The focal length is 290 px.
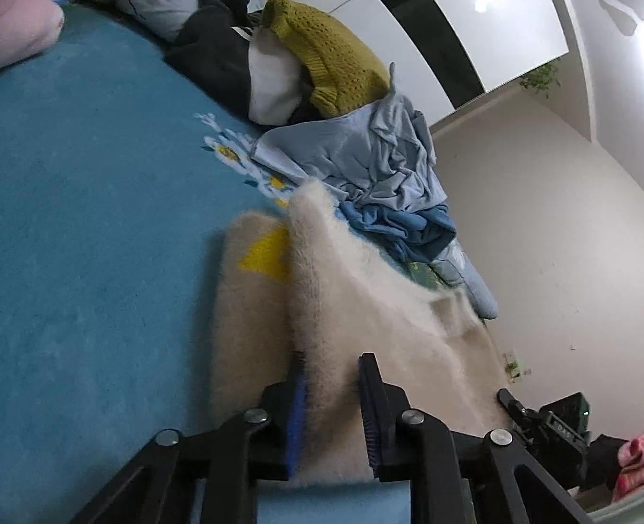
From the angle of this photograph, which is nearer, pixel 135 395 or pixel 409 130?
pixel 135 395

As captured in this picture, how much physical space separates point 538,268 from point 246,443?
2431 mm

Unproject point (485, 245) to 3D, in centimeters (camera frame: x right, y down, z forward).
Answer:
(137.8, -15.6, 219.4)

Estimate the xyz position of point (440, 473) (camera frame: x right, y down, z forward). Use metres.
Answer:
(0.027, 0.048, 0.050)

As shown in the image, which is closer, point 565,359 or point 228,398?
point 228,398

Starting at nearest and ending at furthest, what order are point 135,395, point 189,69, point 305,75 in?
point 135,395, point 189,69, point 305,75

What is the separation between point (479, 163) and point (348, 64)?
2.80 metres

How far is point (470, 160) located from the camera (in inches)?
103.02

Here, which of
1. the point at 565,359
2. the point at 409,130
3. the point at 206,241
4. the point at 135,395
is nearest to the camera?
the point at 135,395

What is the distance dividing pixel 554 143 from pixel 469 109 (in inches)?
44.12

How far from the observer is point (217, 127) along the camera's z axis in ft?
0.89

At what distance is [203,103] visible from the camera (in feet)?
0.89

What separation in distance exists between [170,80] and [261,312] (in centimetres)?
27.5

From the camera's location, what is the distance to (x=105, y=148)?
143 millimetres

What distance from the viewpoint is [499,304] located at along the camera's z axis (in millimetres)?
1937

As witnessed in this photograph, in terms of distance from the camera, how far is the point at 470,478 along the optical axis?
0.189ft

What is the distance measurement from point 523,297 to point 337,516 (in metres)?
2.27

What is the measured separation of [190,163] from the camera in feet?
0.69

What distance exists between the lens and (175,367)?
120mm

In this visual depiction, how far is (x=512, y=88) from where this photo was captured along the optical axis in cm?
250.5

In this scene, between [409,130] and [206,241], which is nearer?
[206,241]

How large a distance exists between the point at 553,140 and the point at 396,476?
3242 mm

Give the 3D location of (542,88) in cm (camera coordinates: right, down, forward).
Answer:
(168.5, -140.0, 148.2)
